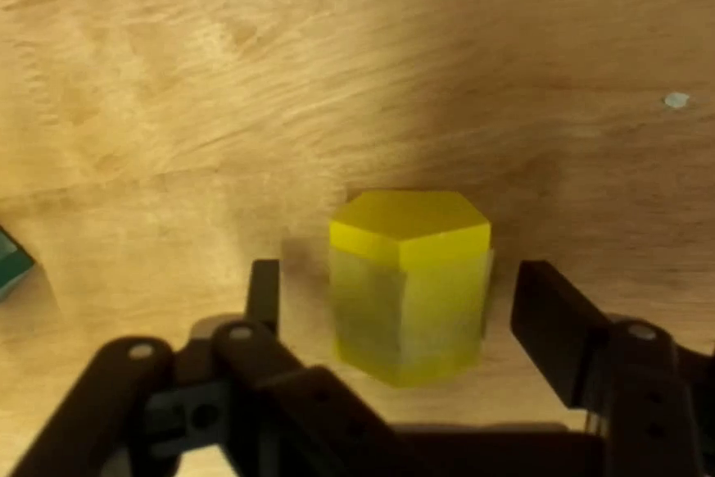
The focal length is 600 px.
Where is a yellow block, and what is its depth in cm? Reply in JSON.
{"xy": [411, 254], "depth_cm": 13.4}
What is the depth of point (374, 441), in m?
0.083
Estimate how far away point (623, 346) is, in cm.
11.7
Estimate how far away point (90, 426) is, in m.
0.092
